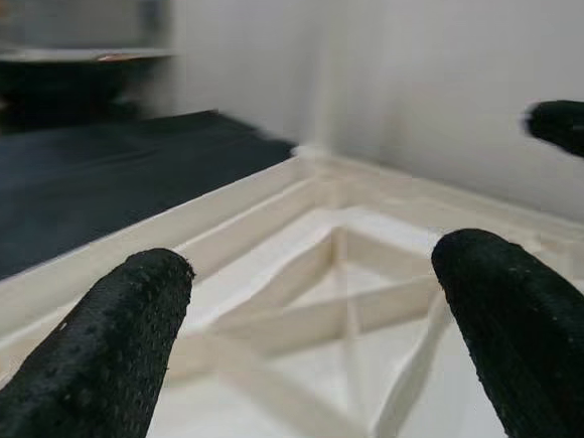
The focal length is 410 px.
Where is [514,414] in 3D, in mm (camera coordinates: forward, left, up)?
(73, -39, -35)

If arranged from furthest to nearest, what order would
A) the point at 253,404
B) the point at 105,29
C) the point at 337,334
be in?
1. the point at 105,29
2. the point at 337,334
3. the point at 253,404

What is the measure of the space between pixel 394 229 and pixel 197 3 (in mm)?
600

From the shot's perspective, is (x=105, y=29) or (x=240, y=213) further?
(x=105, y=29)

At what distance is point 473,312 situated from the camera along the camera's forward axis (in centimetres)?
8.6

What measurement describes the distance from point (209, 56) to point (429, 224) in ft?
1.80

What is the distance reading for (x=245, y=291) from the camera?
311 millimetres

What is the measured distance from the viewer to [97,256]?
29.9cm

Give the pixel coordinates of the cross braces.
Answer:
[338,306]

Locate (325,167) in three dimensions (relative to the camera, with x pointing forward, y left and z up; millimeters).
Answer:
(484, -39, 61)

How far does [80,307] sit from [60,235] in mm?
342

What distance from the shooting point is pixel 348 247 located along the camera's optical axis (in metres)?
0.36

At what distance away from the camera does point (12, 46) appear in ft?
2.53

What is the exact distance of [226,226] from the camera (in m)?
0.37

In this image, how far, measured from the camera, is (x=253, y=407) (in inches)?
8.62

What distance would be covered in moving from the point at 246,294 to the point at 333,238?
101 millimetres

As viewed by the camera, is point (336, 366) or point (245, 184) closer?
point (336, 366)

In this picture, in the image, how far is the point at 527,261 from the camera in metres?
0.08
